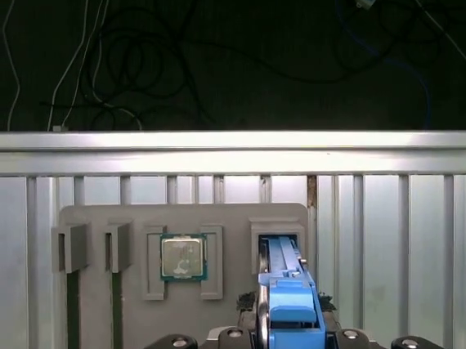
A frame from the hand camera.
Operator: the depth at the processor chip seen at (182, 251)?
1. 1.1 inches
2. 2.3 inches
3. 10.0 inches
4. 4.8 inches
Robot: 3.
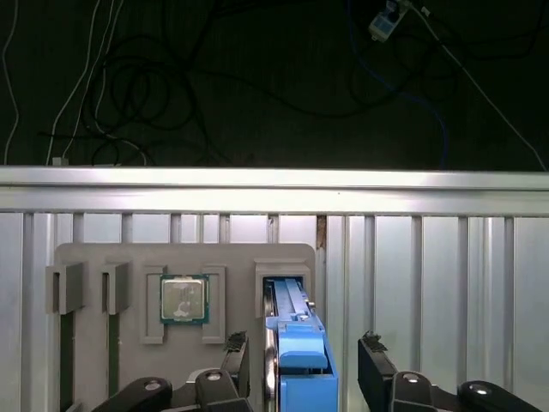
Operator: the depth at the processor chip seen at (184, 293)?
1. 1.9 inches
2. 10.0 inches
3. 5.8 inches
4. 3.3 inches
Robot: 2.
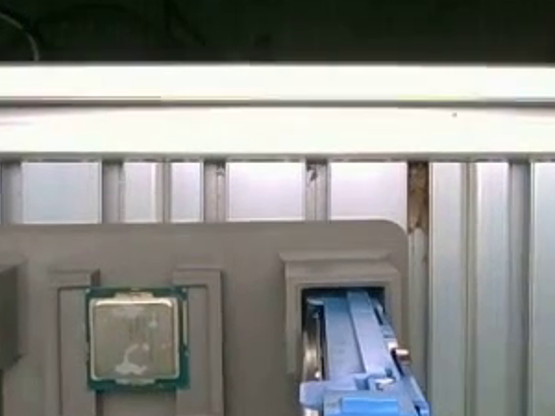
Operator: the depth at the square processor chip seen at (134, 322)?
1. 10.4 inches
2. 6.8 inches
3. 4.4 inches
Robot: 1.
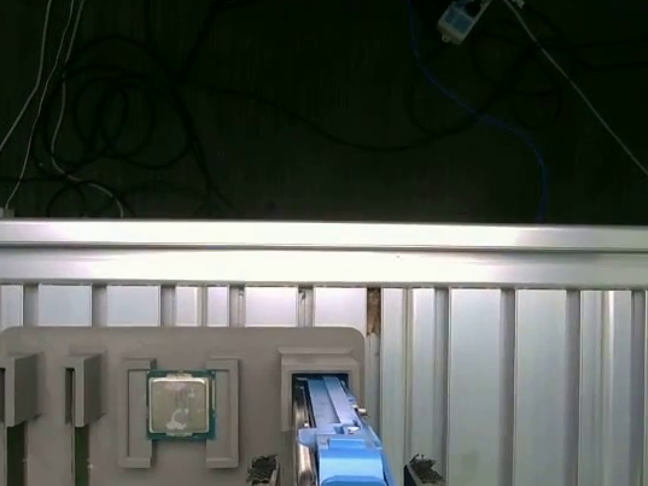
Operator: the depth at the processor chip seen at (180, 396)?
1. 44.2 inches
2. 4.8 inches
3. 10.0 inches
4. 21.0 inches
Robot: 3.
